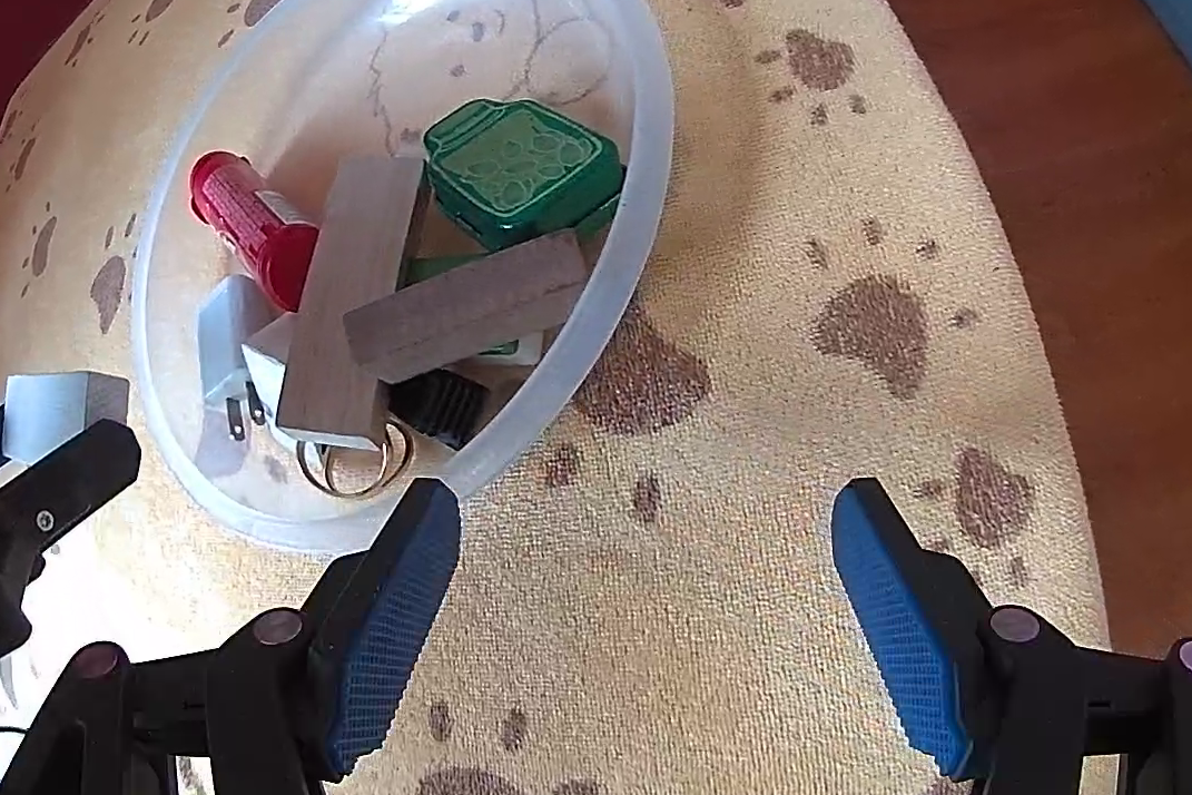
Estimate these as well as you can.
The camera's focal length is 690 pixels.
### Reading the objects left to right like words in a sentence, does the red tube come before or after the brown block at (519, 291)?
Before

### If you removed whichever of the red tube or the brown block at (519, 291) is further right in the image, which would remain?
The red tube

